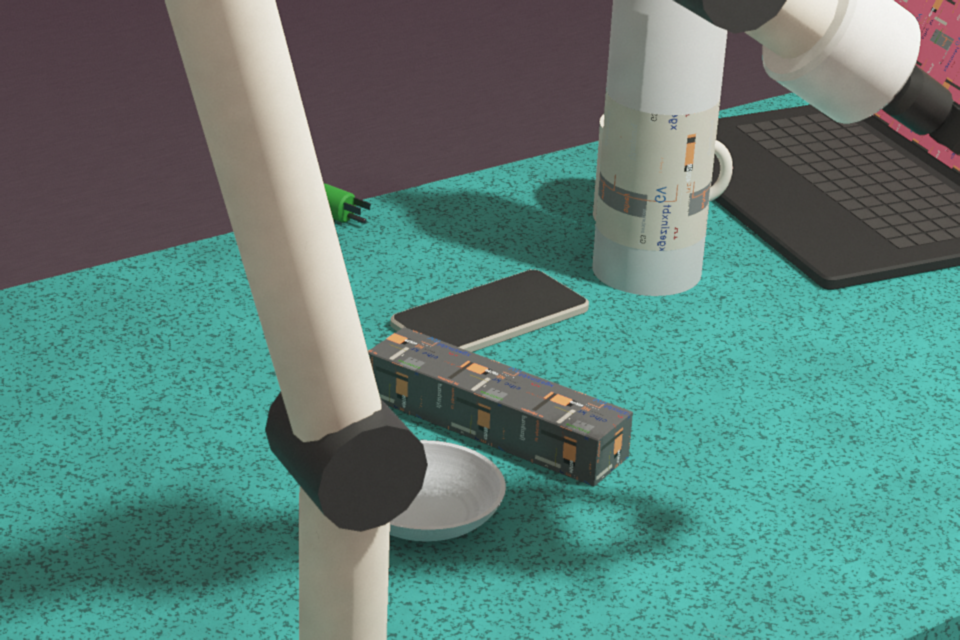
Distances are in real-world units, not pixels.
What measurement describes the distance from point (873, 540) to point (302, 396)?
48.3cm

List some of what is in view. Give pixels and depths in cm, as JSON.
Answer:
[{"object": "phone", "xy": [494, 311], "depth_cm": 161.5}, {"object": "charger", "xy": [345, 205], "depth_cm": 174.2}]

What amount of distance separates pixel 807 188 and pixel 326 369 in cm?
86.9

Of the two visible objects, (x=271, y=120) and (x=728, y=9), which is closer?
(x=271, y=120)

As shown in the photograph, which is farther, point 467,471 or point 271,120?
point 467,471

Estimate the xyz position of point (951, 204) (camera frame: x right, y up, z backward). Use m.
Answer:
(0.405, 0.099, -1.812)

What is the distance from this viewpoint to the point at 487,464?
1.394 meters

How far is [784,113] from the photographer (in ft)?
6.470

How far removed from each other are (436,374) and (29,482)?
11.27 inches

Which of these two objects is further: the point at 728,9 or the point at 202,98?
the point at 728,9

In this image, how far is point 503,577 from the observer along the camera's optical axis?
1.326 m

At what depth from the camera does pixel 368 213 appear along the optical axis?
1.774 meters

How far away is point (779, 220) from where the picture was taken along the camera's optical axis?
69.66 inches

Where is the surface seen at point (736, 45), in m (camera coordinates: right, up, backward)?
(0.506, 0.541, -4.155)

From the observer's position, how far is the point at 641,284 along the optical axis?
166.3 cm

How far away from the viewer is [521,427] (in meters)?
1.437

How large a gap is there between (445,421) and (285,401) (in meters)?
0.406

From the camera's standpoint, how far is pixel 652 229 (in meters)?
1.638
